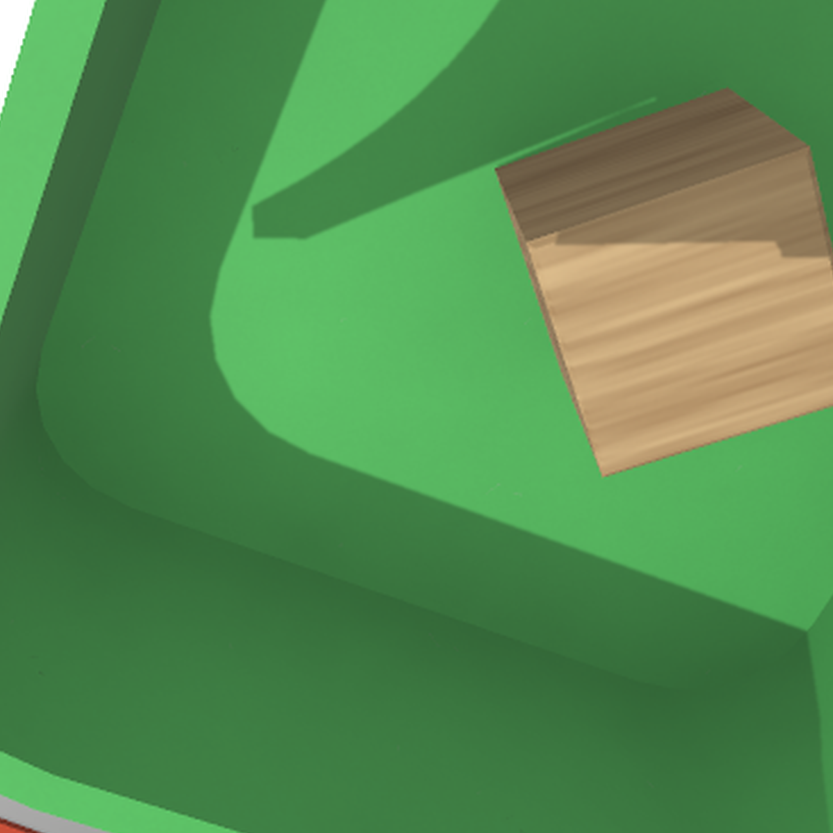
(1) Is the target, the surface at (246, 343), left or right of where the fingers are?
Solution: left
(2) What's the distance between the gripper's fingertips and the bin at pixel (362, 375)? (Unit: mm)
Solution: 92
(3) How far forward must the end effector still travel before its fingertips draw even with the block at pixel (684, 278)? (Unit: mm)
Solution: 57
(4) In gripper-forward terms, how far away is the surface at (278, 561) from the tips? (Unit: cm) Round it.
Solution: 9
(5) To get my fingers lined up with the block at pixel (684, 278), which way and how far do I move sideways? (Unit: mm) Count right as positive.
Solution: 42
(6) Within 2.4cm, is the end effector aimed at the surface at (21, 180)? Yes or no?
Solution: no
